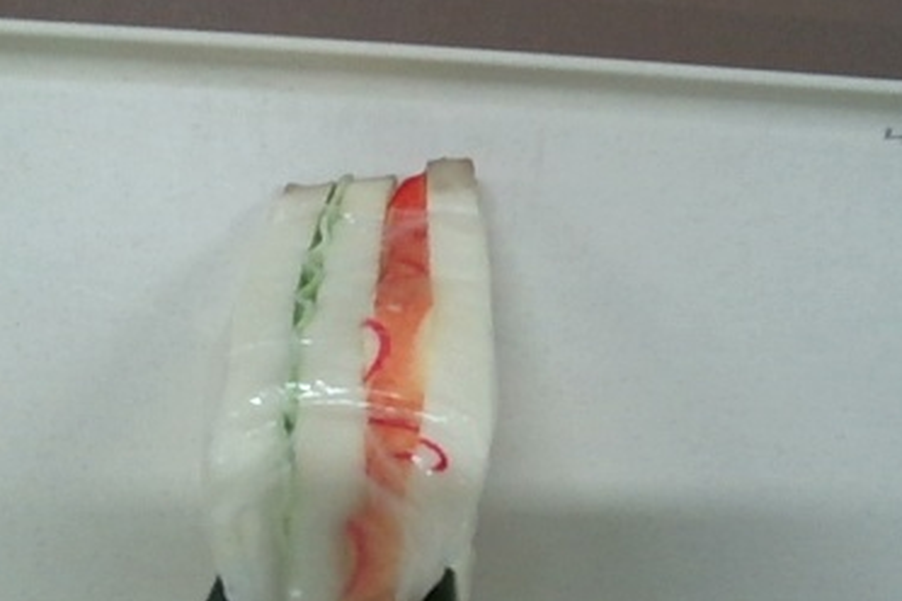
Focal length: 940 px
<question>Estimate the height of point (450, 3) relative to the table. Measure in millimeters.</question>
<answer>0</answer>
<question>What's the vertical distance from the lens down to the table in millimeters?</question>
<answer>224</answer>
